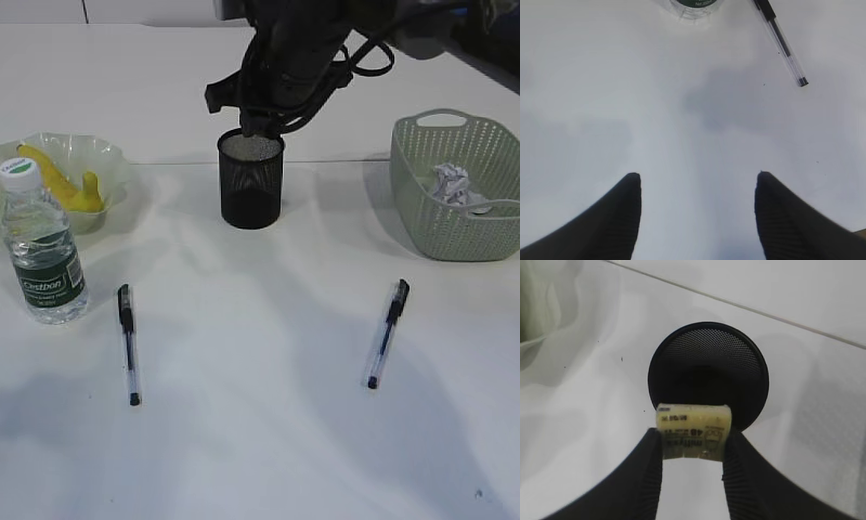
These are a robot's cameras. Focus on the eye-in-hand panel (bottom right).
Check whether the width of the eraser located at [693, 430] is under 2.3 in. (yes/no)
yes
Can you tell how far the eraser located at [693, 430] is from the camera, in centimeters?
I'd estimate 11.2 cm.
